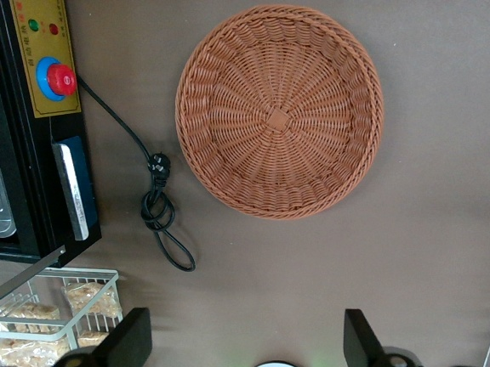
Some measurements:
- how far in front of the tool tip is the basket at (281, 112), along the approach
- ~36.0 cm.
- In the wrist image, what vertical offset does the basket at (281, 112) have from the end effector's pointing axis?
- Up: 13.9 cm.
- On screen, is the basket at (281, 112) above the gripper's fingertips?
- Yes.
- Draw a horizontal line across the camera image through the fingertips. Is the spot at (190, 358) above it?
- No.
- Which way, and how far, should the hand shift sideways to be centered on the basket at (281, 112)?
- Right: 2.4 cm.
